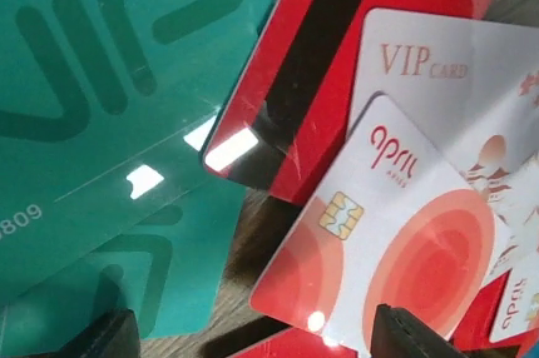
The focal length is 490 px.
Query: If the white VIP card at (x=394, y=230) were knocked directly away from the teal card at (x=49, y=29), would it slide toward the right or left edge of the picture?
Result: right
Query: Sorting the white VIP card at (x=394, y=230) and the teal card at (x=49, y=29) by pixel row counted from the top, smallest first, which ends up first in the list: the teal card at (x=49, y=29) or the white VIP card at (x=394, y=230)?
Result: the teal card
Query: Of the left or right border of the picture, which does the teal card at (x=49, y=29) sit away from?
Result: right
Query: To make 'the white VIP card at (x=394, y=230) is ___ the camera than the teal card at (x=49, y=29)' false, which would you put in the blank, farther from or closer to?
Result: closer to
